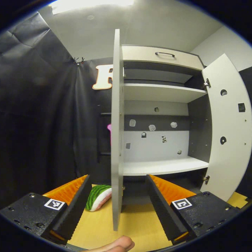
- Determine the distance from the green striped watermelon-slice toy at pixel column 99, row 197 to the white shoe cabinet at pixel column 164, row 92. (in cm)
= 80.8
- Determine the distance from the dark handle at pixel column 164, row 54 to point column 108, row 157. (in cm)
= 91.6
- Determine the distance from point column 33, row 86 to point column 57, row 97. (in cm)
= 25.3
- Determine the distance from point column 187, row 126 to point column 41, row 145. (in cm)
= 95.4
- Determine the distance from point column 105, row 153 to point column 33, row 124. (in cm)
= 59.8
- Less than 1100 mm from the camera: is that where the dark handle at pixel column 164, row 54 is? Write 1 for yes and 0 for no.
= 1
